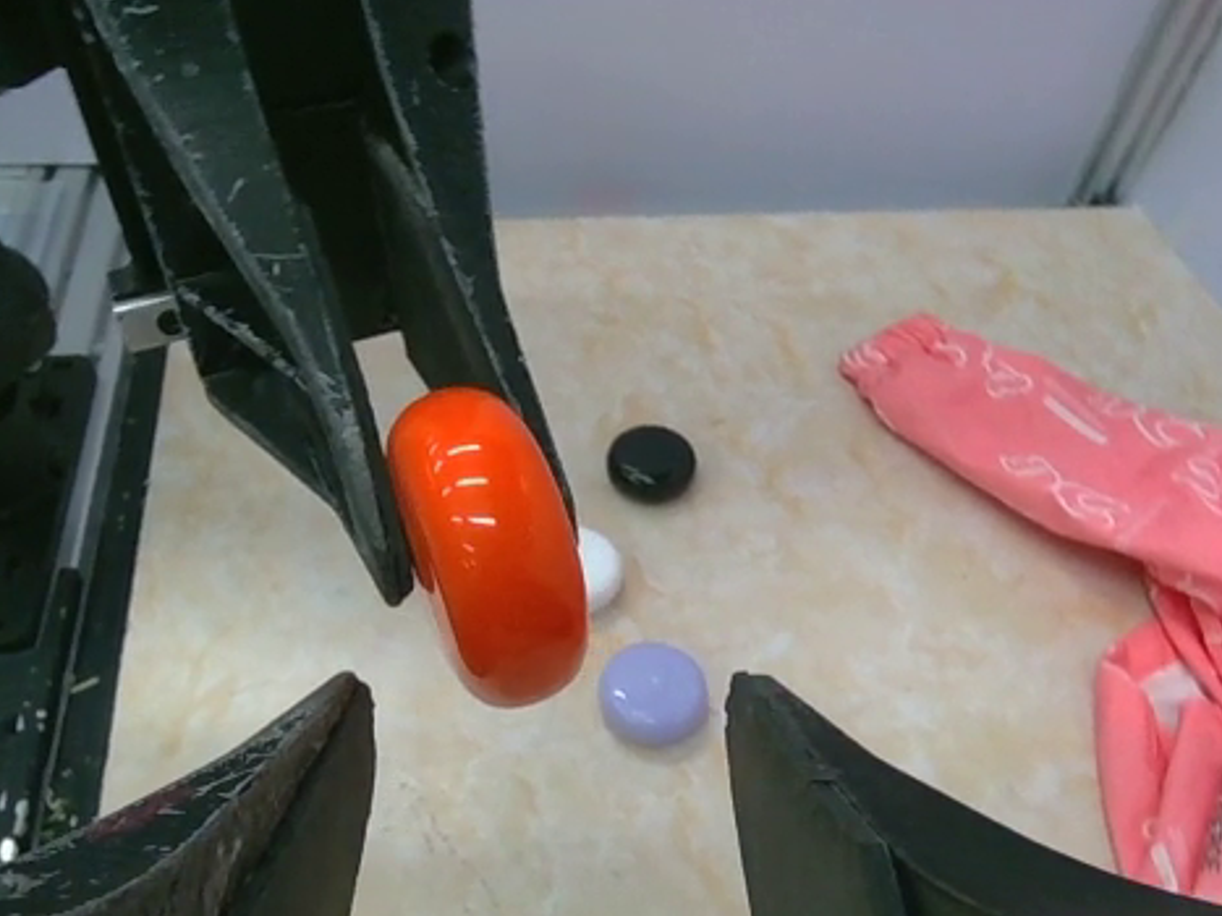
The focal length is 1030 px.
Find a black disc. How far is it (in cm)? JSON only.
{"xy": [655, 464], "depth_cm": 54.9}
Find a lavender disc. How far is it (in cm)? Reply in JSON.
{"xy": [655, 692], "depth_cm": 45.7}
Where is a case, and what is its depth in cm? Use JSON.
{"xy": [493, 579], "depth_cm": 13.7}
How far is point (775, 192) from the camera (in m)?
0.810
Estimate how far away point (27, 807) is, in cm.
42.5
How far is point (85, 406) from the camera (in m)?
0.562
